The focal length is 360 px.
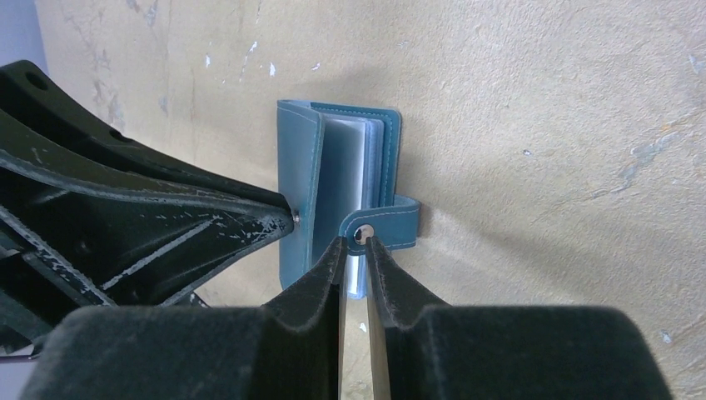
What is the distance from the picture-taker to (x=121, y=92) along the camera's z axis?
0.36 m

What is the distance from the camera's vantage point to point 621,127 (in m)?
0.12

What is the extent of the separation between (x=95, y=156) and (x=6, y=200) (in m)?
0.03

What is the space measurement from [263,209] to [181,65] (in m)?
0.19

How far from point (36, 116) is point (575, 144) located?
0.20 m

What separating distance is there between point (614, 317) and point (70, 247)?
165 mm

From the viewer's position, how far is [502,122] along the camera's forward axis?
0.465 feet

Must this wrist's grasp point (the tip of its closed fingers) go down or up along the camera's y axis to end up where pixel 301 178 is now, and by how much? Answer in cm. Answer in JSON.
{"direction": "up", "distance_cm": 2.8}

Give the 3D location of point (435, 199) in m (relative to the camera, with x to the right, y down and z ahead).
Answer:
(0.035, -0.003, 0.168)

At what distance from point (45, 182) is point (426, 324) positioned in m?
0.14

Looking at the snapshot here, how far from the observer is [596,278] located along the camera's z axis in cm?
13.4

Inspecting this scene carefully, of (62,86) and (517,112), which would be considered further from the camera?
(62,86)

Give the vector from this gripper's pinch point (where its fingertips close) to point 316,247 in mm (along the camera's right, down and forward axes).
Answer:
(-21, 6, 40)

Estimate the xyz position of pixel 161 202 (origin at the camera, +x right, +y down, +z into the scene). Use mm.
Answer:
(-77, -1, 140)

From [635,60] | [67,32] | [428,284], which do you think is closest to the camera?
[635,60]

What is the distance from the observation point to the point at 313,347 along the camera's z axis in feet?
0.18

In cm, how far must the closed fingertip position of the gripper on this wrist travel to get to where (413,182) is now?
4.5

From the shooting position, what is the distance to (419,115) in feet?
0.54

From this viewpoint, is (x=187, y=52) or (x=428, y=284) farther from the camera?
(x=187, y=52)

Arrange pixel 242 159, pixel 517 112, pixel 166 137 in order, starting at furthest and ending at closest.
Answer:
pixel 166 137, pixel 242 159, pixel 517 112

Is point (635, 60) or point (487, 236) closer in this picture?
point (635, 60)

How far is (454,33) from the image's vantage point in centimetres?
14.5

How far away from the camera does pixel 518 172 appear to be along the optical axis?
14.3 cm

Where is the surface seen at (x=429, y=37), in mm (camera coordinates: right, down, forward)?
(29, -71, 152)

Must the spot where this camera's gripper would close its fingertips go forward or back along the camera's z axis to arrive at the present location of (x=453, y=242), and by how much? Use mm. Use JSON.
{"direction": "forward", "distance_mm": 19}

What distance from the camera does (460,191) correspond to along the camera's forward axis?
16.0 centimetres

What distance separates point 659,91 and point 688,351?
8.8cm
